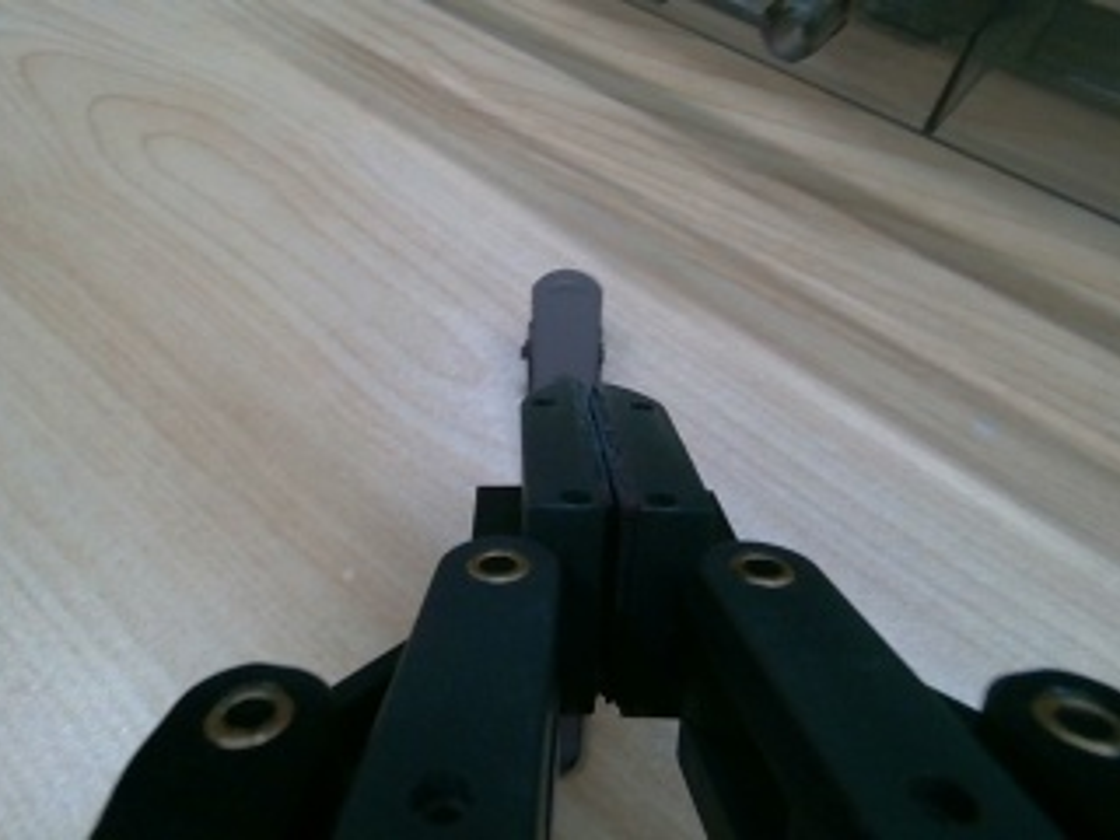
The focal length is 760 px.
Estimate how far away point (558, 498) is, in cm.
7.8
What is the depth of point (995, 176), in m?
0.161
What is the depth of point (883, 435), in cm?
12.8
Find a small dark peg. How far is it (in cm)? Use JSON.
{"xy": [565, 323], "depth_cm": 11.1}
